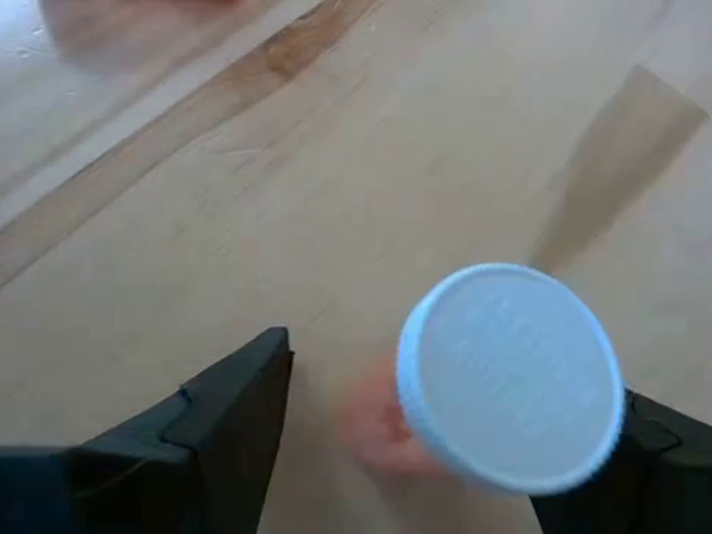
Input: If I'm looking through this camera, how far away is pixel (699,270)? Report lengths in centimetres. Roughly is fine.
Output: 15 cm.
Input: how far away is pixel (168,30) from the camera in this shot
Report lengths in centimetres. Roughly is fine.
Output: 14 cm.
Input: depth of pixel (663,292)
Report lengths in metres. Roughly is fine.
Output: 0.14 m.
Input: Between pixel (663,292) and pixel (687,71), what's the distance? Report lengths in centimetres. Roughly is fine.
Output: 10 cm.
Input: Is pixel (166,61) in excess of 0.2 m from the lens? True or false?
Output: False.
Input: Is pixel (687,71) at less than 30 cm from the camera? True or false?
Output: True.
